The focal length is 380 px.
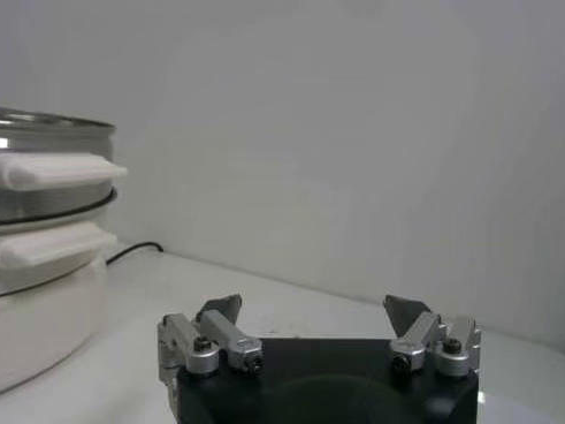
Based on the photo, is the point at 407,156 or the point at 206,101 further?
the point at 206,101

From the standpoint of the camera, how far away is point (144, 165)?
0.67 meters

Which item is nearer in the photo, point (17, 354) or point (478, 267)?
point (17, 354)

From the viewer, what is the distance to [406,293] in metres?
0.56

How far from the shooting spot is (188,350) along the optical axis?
148 mm

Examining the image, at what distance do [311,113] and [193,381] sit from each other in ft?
1.54

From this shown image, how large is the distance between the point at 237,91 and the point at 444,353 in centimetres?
52.4

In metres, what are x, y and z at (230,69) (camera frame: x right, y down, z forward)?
(-0.079, -0.218, 0.592)

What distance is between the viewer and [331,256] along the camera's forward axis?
58.5cm

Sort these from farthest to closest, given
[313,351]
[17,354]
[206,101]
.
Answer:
[206,101] > [17,354] > [313,351]

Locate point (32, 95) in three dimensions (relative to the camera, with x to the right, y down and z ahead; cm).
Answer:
(-47.6, -22.3, 74.4)

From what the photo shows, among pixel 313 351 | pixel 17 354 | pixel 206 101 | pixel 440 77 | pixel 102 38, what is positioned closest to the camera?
pixel 313 351

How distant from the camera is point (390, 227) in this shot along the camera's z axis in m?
0.55

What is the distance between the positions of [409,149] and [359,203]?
10.2 cm

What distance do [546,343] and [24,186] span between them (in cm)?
62.4

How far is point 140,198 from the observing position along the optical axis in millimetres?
682

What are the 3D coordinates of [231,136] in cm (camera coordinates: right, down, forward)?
(-7.9, -11.9, 60.7)

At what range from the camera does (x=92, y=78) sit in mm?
691

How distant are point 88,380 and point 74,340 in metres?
0.04

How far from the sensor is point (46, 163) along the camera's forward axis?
0.895 feet

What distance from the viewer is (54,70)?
0.72 m

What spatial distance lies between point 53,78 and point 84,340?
54.9cm

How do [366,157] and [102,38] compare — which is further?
[102,38]
